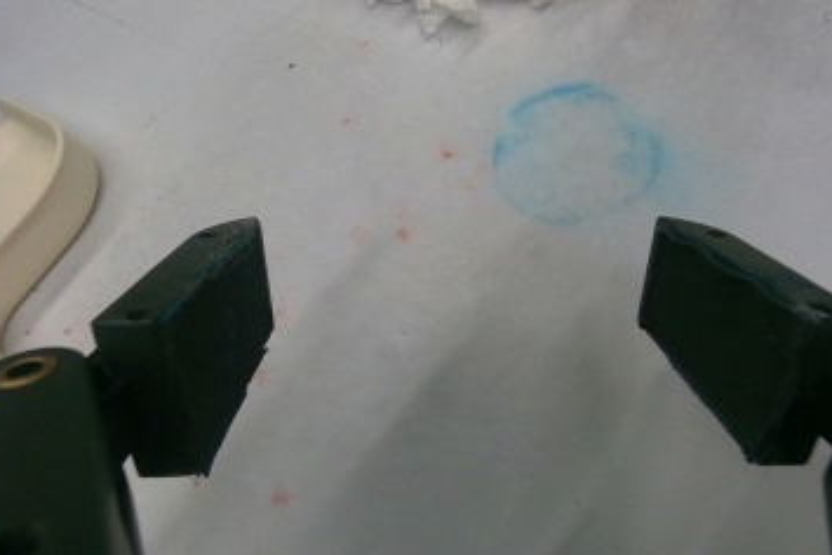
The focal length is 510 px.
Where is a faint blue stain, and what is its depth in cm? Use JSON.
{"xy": [576, 151], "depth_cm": 14.3}
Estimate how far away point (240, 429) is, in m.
0.134
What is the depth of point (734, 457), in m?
0.101
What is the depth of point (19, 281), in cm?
17.3
